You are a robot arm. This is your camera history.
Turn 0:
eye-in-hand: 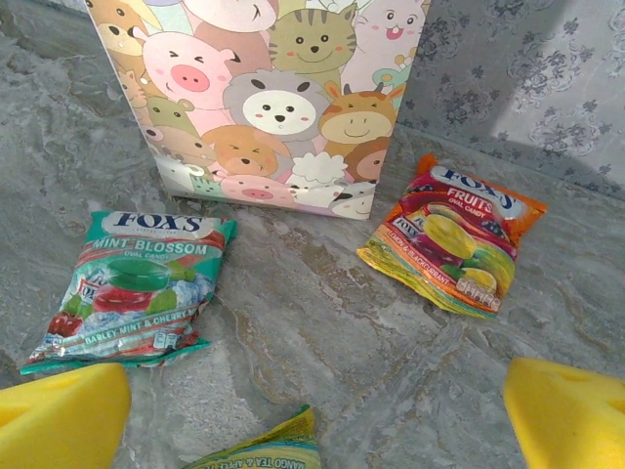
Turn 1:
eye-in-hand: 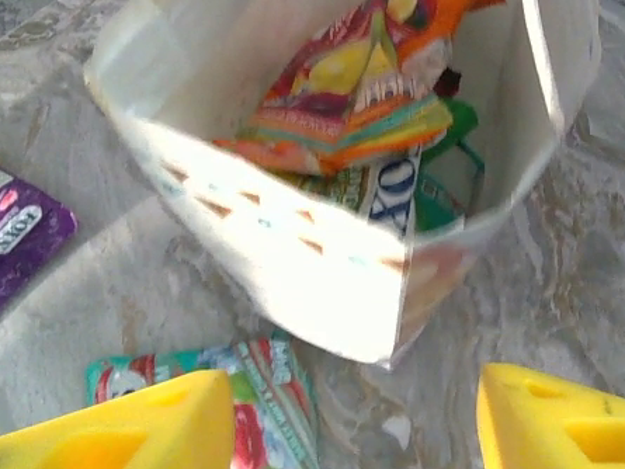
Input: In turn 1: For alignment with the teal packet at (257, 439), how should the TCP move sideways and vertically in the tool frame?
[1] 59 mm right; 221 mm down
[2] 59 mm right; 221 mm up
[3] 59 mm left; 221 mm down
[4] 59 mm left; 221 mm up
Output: [3] 59 mm left; 221 mm down
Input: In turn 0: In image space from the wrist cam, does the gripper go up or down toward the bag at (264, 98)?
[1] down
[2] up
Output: [2] up
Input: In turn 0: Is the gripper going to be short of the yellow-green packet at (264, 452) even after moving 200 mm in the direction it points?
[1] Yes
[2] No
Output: [2] No
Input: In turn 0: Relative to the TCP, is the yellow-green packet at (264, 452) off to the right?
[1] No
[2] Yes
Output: [1] No
